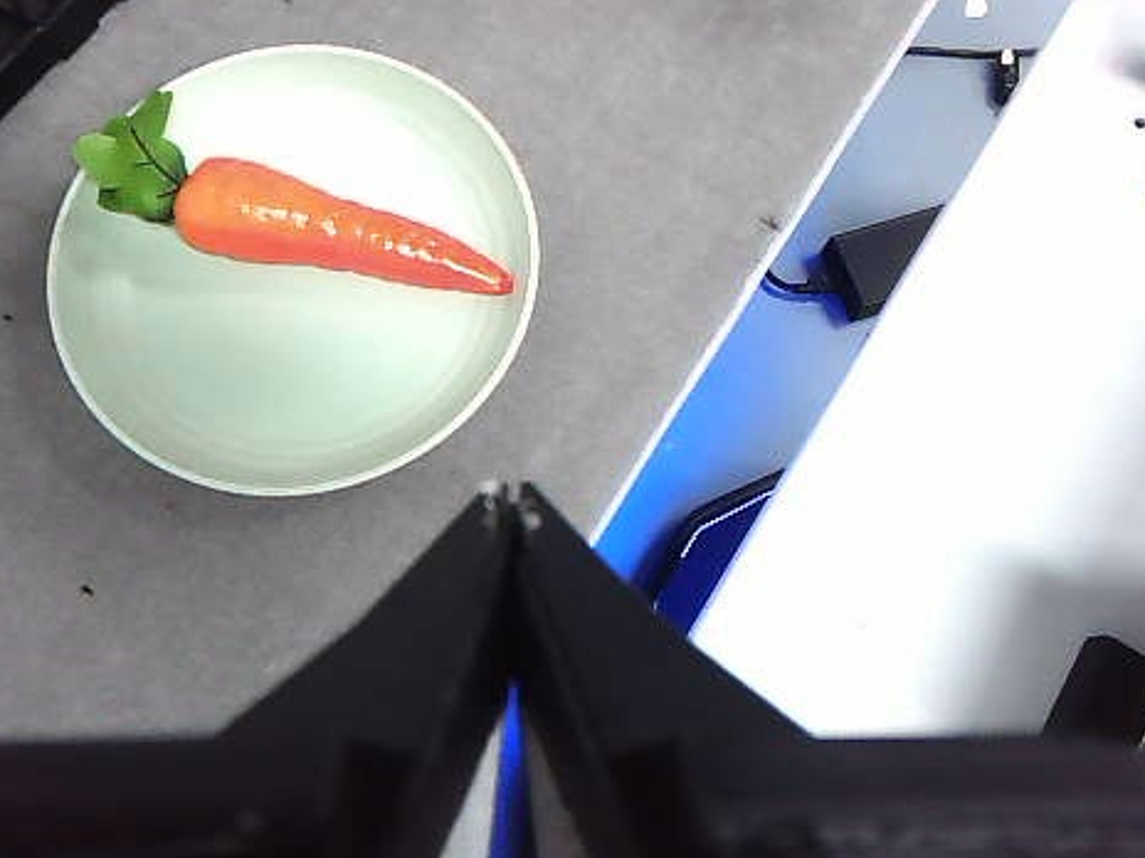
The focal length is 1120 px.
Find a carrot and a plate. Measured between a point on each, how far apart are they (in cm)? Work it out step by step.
Carrot: pixel (235, 208), depth ~ 45.7 cm
Plate: pixel (248, 378), depth ~ 46.5 cm
Gap across the image ~ 7.0 cm
Depth gap = 46.5 - 45.7 = 0.8 cm
Total distance = sqrt(gap across the image**2 + depth gap**2) = sqrt(7.0**2 + 0.8**2) = 7.0 cm
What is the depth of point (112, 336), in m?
0.47
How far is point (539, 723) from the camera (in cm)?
10.1
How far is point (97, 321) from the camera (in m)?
0.46
